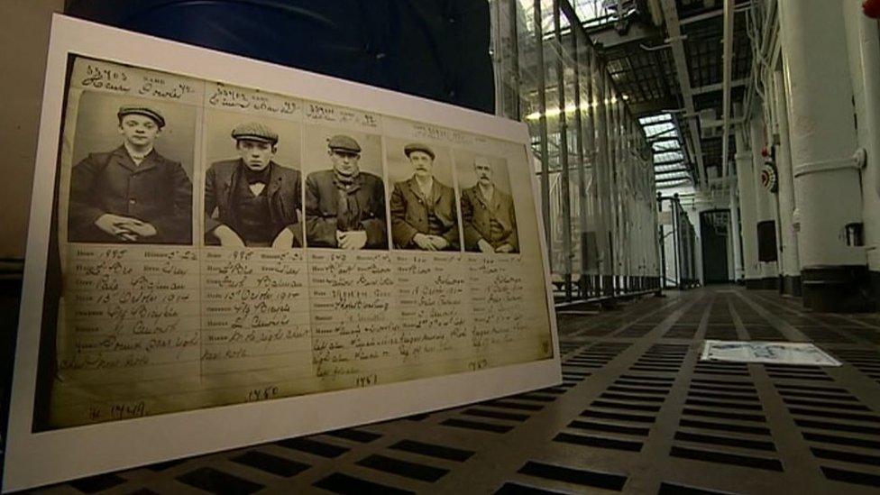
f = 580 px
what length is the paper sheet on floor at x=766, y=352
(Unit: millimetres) Maybe 270 millimeters.
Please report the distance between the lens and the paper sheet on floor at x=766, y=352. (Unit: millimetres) It's about 1159 millimeters away.
